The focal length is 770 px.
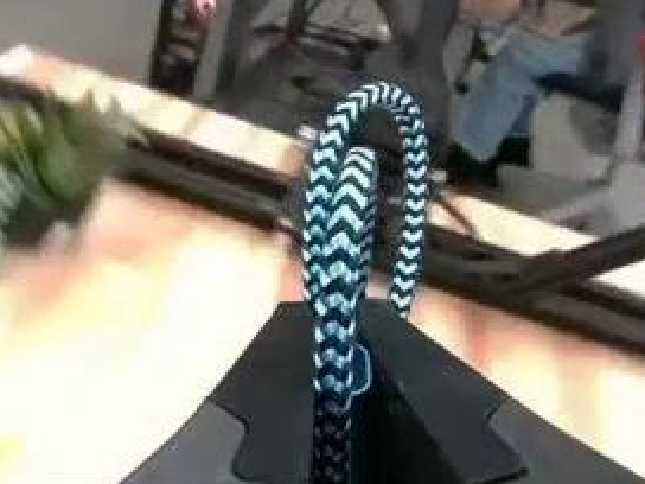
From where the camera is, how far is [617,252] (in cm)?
63.1

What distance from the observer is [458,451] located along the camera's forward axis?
66mm

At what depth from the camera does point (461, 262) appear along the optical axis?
0.66m

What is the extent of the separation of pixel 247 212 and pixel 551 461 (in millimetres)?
601

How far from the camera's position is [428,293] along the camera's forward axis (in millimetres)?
652

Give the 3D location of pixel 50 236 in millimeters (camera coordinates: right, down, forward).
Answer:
(-196, -4, 540)

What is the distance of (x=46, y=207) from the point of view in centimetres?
51.0

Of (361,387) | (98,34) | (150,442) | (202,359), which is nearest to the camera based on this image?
(361,387)

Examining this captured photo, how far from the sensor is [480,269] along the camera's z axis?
2.174 feet

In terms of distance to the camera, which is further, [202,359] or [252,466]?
[202,359]

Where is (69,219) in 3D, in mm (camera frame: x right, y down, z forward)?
(-181, -16, 537)

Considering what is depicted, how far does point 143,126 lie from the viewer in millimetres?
705

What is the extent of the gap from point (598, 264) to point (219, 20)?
1686mm

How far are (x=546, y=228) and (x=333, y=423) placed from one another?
760 millimetres

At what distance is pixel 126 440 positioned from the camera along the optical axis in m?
0.44

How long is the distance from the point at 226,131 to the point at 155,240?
0.21 m

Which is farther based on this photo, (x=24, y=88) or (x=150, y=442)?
(x=24, y=88)

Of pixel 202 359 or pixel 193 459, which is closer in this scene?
pixel 193 459

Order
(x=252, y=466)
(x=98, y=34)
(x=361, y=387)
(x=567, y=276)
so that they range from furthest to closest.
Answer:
(x=98, y=34)
(x=567, y=276)
(x=361, y=387)
(x=252, y=466)

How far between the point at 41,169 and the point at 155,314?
0.414 ft

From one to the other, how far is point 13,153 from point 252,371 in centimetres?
47.0

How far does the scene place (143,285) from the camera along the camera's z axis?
0.55 m

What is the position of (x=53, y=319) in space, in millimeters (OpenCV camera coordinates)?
(-179, 51, 500)
